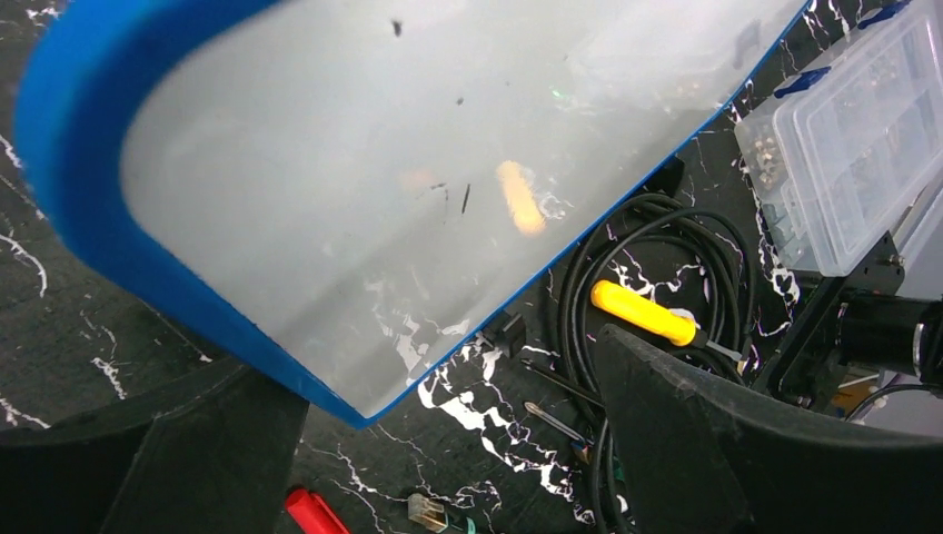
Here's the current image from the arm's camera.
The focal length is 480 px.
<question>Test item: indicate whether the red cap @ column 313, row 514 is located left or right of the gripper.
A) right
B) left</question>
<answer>B) left</answer>
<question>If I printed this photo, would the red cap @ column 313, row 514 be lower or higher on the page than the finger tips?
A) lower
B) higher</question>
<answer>A) lower</answer>
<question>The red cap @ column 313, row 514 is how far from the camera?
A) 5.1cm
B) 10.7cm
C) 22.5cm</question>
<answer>C) 22.5cm</answer>
